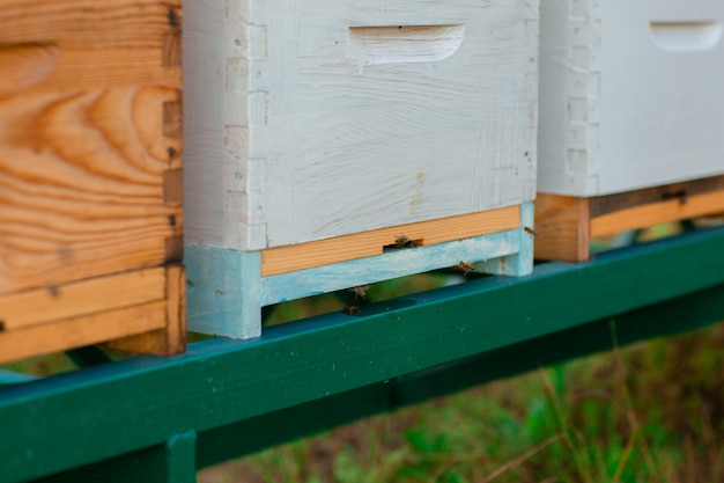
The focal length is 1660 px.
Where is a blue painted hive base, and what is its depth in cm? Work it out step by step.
Location: (250, 290)
Opposite edges: (187, 297), (531, 244)
Apparent size = sqrt((531 - 187)**2 + (297 - 244)**2) = 348 px
Actual size ~ 45.0 cm
Depth = focal length * actual size / apparent size = 1660 * 45.0 / 348 = 214.7 cm
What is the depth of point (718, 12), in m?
2.848
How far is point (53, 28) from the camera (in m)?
1.867
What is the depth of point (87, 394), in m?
1.922
